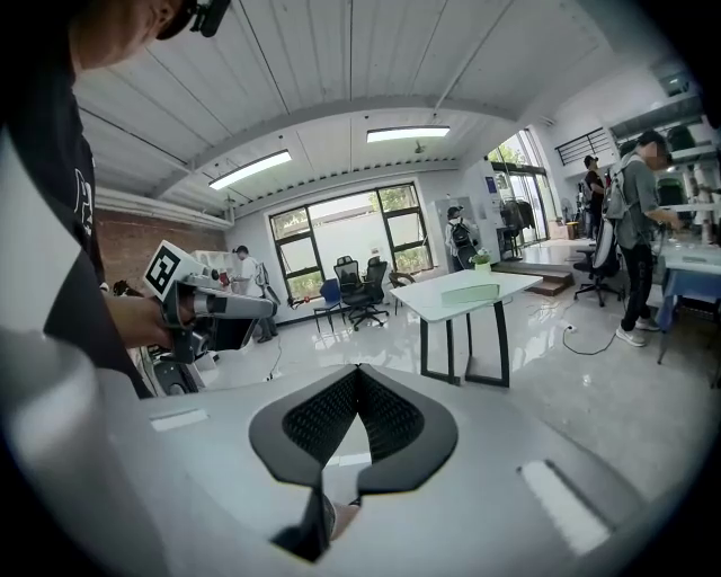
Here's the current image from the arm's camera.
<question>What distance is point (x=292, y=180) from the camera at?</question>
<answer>2.976 m</answer>
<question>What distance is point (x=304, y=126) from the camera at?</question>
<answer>1.589 m</answer>
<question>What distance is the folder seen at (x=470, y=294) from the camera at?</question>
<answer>0.661 m</answer>
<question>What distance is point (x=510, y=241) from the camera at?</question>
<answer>3.374 m</answer>
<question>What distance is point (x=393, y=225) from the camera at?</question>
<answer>3.824 m</answer>
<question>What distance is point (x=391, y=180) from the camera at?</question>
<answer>3.467 m</answer>
